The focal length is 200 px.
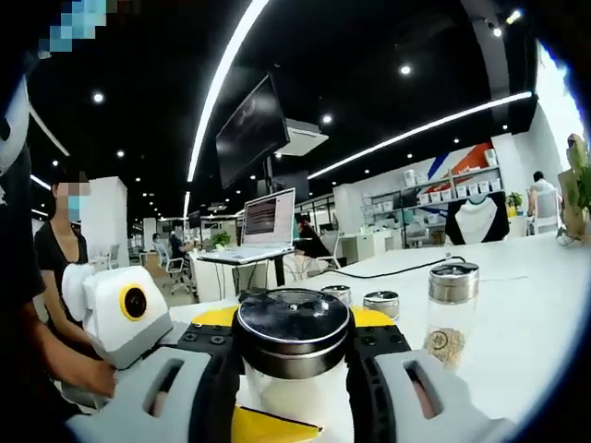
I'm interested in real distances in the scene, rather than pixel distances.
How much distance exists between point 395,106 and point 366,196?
3076mm

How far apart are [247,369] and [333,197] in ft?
19.855

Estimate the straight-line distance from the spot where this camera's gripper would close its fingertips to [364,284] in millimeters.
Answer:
469

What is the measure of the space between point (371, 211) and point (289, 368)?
19.111ft

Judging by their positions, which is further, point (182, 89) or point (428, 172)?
point (428, 172)

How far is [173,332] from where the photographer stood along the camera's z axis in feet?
0.405

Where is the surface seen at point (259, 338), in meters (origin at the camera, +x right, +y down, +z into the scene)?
(-0.014, 0.050, 0.071)

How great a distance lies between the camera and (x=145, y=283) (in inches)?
4.30

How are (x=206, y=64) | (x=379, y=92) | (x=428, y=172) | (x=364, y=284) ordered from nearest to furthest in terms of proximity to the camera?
(x=364, y=284), (x=206, y=64), (x=379, y=92), (x=428, y=172)

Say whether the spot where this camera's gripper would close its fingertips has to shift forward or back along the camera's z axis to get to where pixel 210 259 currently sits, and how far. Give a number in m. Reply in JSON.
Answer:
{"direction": "forward", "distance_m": 0.570}

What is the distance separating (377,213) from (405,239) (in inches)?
79.48

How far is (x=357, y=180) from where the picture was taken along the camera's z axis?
5.814 m

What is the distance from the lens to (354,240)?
12.214ft

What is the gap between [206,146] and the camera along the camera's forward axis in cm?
362.6

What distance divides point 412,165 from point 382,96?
296.3cm

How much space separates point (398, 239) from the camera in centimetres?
365.4

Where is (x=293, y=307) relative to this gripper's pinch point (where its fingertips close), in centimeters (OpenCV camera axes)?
(-1.2, -1.0, -3.4)

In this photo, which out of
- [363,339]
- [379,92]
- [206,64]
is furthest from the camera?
[379,92]

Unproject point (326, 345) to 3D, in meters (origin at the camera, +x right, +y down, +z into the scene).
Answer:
(0.014, 0.054, 0.071)

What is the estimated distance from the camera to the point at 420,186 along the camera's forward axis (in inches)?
169.81

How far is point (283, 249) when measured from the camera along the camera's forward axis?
713mm

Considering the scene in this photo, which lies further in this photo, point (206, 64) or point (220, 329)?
point (206, 64)

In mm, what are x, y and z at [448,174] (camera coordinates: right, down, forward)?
(3819, -1143, 3599)

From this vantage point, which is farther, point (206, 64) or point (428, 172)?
point (428, 172)

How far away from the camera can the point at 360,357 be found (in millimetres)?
58

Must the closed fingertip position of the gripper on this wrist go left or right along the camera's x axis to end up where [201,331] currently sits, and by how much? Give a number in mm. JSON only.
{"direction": "left", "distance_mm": 52}

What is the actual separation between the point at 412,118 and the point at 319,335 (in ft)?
14.369
